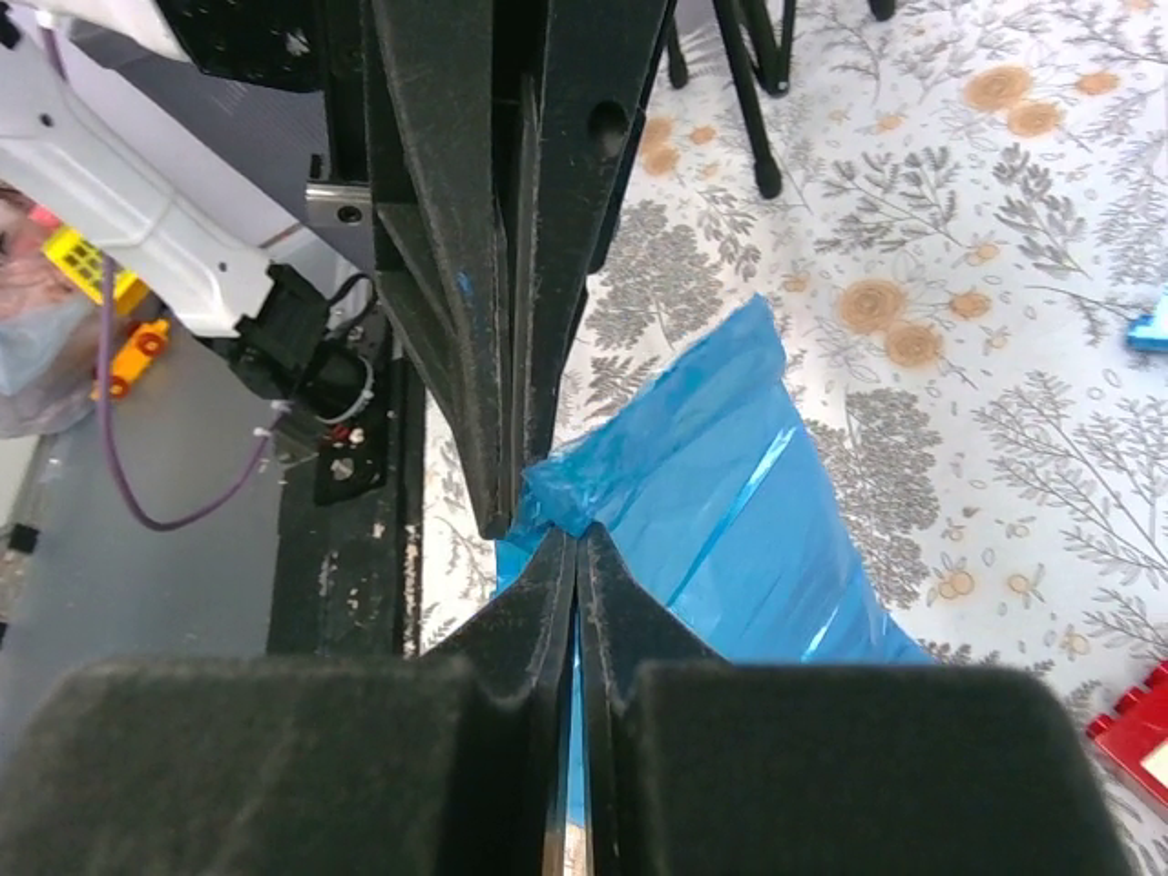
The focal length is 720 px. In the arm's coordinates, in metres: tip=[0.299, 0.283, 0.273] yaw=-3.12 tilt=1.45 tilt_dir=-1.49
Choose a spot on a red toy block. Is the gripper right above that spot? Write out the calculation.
Red toy block: pixel (1134, 734)
Going straight down, the gripper lands at: (578, 538)
Gap right in the picture ≈ 0.124 m
Gap up in the picture ≈ -0.012 m
Picture right, in the arm's axes = (cos(yaw), sin(yaw)) = (cos(-3.12), sin(-3.12)) = (-1.000, -0.022)
Picture up, in the arm's axes = (-sin(yaw), cos(yaw)) = (0.022, -1.000)
Move = gap right × picture right + gap up × picture up = 0.124 × (-1.000, -0.022) + (-0.012) × (0.022, -1.000) = (-0.124, 0.009) m
Goal = tip + move = (0.299, 0.283) + (-0.124, 0.009) = (0.175, 0.292) m
Distance to move = √((-0.124)² + 0.009²) = 0.124 m
Lined up (within 0.02 m)? 0.124 ≥ 0.02, so no
